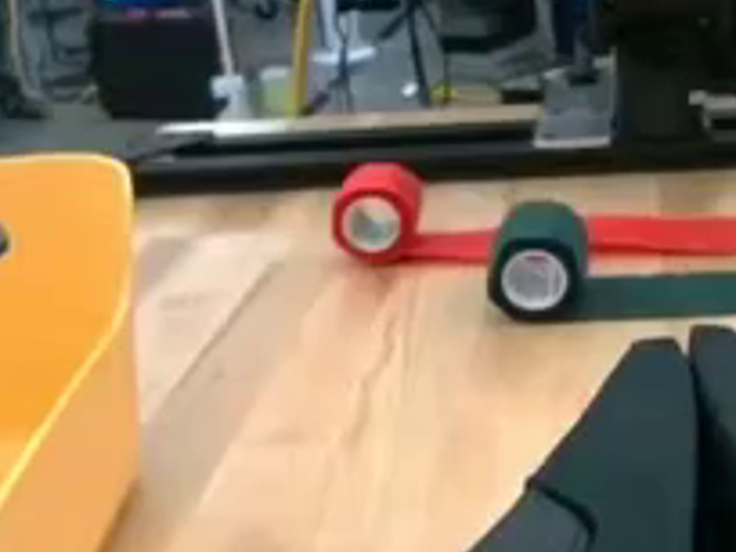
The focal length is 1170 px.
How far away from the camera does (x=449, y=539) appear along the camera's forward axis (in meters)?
0.423

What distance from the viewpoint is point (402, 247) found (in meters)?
0.658

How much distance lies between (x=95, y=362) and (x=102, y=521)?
0.065m

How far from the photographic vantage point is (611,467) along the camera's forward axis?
0.075 metres

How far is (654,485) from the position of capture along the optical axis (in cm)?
7.2

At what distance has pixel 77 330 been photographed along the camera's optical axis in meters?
0.493

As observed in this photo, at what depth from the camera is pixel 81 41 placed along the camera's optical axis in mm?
4995

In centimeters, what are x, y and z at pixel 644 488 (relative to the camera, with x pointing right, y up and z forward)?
(1.7, -1.3, 7.2)

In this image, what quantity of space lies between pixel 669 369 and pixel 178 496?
40.5 centimetres

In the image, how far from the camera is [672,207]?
681mm

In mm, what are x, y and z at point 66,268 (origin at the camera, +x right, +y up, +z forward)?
(-115, 4, 486)

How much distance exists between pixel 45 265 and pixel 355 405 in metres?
0.139

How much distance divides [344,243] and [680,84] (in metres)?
0.243

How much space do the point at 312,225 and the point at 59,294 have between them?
0.264m

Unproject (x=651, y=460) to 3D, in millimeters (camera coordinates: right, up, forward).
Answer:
(19, -12, 75)

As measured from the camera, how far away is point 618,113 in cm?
75.0

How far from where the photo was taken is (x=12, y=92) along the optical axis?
15.700 feet

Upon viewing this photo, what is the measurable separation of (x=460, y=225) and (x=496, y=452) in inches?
9.96
